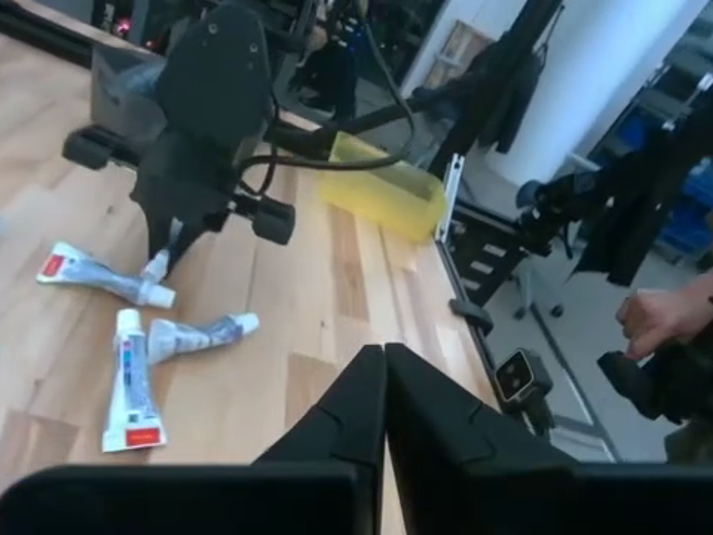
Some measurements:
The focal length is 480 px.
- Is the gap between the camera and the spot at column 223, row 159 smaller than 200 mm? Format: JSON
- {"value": false}
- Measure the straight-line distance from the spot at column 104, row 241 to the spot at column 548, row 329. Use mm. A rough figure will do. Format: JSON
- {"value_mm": 2727}
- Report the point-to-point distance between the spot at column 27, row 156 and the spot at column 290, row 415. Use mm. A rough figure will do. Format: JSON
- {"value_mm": 373}
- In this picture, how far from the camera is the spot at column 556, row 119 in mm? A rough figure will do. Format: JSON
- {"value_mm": 3881}
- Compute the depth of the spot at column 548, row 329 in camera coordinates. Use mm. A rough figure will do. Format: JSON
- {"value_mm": 2779}
